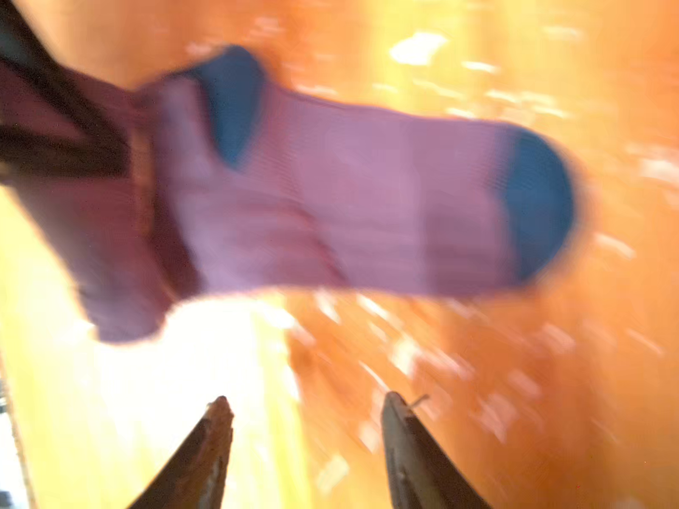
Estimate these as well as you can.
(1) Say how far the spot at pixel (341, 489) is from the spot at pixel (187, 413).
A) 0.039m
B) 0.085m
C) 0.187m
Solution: B)
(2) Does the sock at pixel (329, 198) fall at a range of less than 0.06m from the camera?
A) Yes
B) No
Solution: B)
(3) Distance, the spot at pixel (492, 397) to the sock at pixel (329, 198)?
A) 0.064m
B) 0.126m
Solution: B)
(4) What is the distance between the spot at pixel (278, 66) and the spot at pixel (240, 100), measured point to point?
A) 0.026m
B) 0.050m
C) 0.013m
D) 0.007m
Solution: A)
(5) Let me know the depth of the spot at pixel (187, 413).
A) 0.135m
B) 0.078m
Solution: A)
